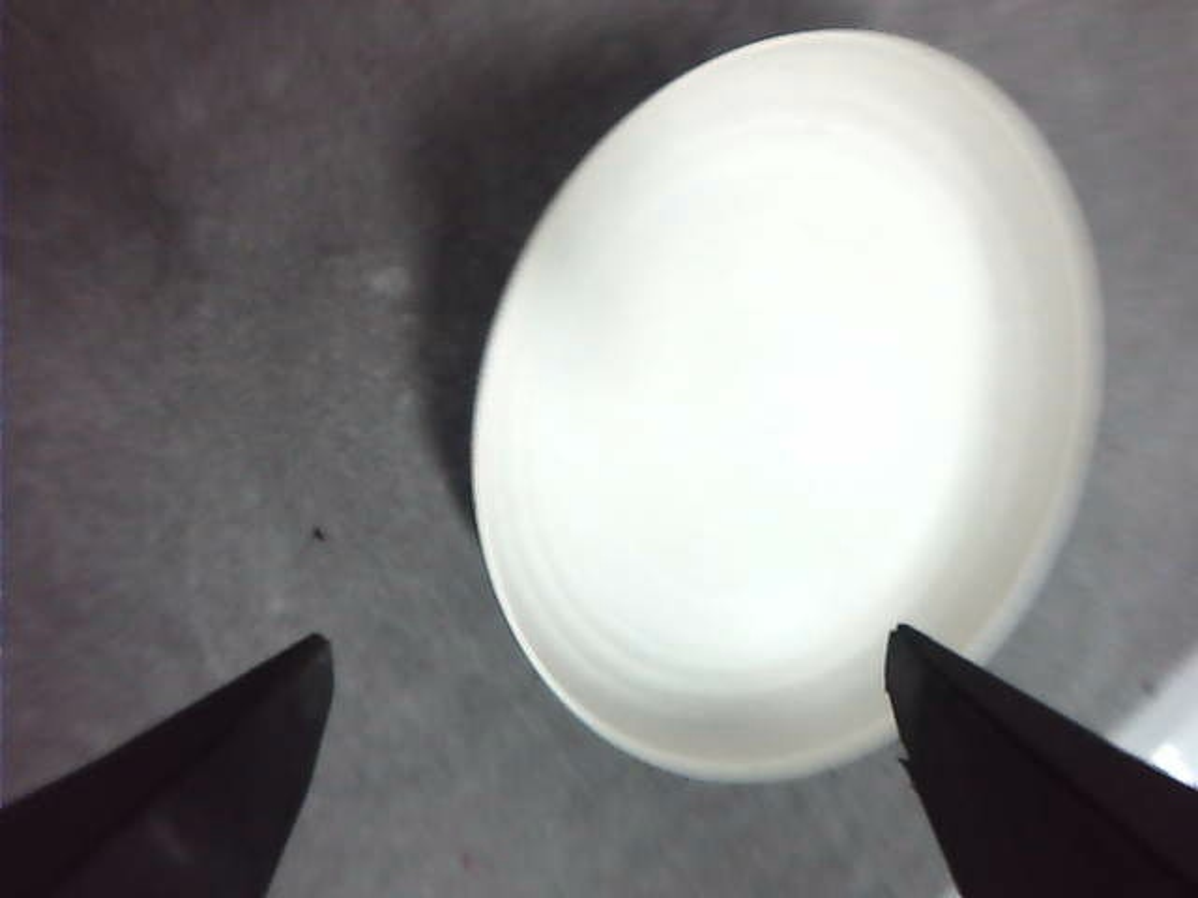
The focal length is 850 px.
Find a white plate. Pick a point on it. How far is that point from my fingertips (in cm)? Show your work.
Where the fingertips would meet: at (619, 653), depth ≈ 12.3 cm
White plate: at (787, 393), depth ≈ 25.4 cm
Forward = object depth - fingertip depth = 25.4 - 12.3 = 13.1 cm
Right of the fingertips ≈ 5.1 cm
Down from the fingertips ≈ -4.6 cm
Distance = sqrt(forward^2 + right^2 + down^2) = sqrt(13.1^2 + 5.1^2 + (-4.6)^2) = 14.8 cm
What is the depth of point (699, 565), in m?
0.255
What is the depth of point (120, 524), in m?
0.208
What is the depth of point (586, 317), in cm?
22.3
